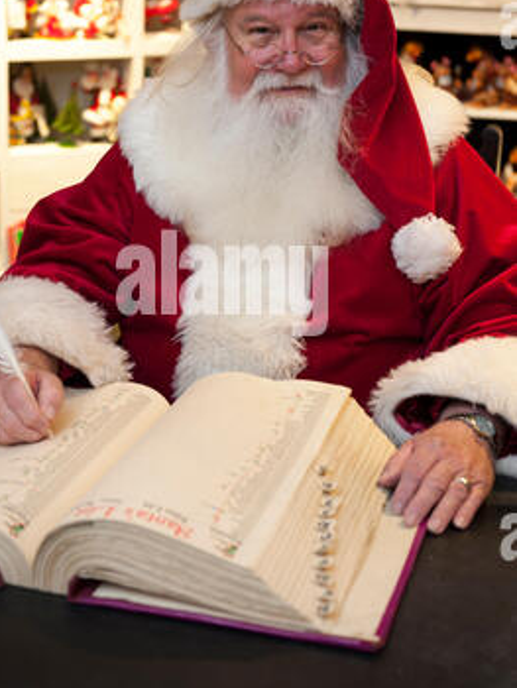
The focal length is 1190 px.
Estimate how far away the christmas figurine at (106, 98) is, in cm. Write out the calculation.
Opposite edges: (102, 65), (105, 141)
Physical size ≈ 28.8 cm
Size in pixels = √((105 − 102)² + (141 − 65)²) = 76 px
Depth = focal length × physical size / size in pixels = 1190 × 28.8 / 76 = 450.9 cm
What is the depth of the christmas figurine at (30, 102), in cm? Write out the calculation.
Opposite edges: (29, 66), (28, 144)
Physical size ≈ 28.8 cm
Size in pixels = √((29 − 28)² + (144 − 66)²) = 78 px
Depth = focal length × physical size / size in pixels = 1190 × 28.8 / 78 = 439.4 cm
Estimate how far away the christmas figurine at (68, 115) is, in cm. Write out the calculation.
Opposite edges: (72, 87), (81, 140)
Physical size ≈ 20.2 cm
Size in pixels = √((81 − 72)² + (140 − 87)²) = 54 px
Depth = focal length × physical size / size in pixels = 1190 × 20.2 / 54 = 445.1 cm
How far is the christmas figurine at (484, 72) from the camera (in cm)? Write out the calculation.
Opposite edges: (481, 46), (478, 106)
Physical size ≈ 19.9 cm
Size in pixels = √((481 − 478)² + (106 − 46)²) = 60 px
Depth = focal length × physical size / size in pixels = 1190 × 19.9 / 60 = 394.7 cm
